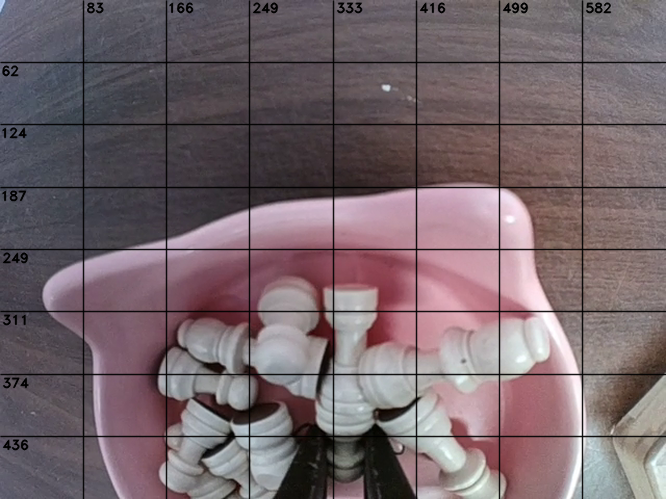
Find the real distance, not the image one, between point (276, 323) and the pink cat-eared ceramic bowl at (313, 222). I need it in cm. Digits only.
3.6
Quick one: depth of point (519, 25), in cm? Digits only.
10.1
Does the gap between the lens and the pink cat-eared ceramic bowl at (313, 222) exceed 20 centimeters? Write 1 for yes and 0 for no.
0
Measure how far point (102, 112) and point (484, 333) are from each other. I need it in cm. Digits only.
16.0
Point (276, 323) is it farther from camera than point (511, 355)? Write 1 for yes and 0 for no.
1
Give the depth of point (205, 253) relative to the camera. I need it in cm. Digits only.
6.9
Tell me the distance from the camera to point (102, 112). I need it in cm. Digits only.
11.6
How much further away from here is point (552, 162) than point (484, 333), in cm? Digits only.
3.3
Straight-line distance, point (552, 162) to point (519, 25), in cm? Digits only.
5.7
